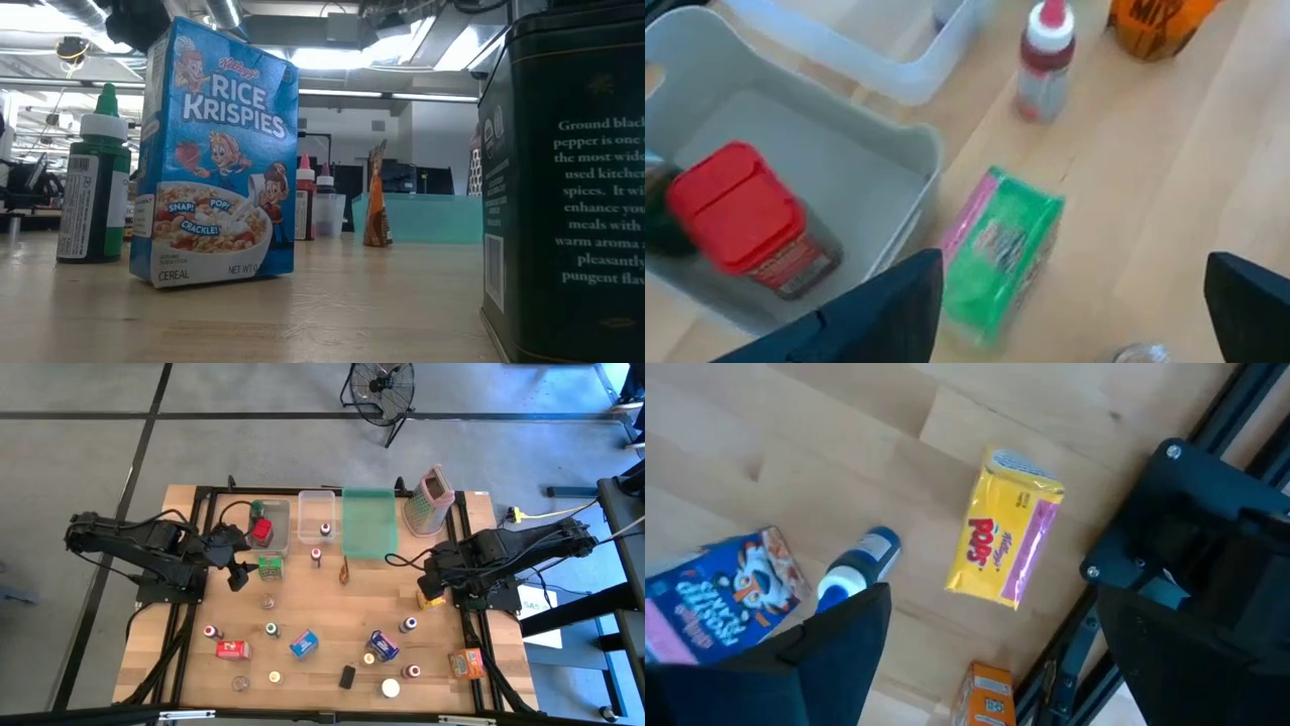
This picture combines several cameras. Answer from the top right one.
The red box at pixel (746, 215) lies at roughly 25 centimetres from the camera.
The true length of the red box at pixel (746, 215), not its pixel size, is 10 centimetres.
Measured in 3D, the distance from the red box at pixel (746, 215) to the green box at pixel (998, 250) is 13 centimetres.
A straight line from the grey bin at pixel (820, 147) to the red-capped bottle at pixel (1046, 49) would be 18 centimetres long.
